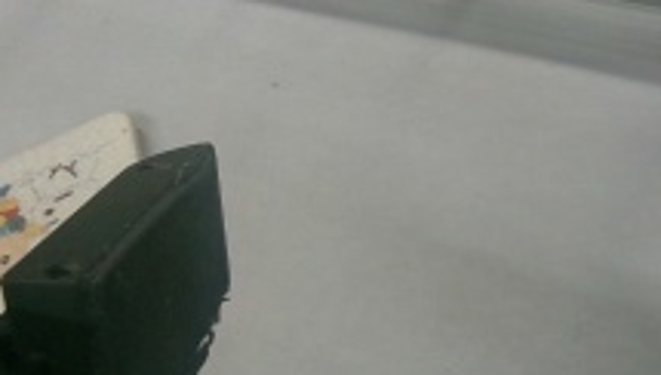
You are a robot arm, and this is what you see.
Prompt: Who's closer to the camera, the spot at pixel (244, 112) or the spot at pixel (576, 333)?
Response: spot at pixel (576, 333)

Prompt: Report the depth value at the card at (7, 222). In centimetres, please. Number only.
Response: 16.5

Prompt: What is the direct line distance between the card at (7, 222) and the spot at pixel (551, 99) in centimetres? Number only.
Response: 12.7

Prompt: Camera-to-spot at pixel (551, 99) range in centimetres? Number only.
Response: 14.2

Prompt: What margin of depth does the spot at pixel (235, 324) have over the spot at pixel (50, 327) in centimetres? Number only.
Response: 7.3

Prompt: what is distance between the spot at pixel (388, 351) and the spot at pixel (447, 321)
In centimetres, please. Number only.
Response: 1.3

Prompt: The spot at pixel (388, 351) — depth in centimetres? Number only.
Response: 12.8

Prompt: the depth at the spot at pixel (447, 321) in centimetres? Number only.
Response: 12.7

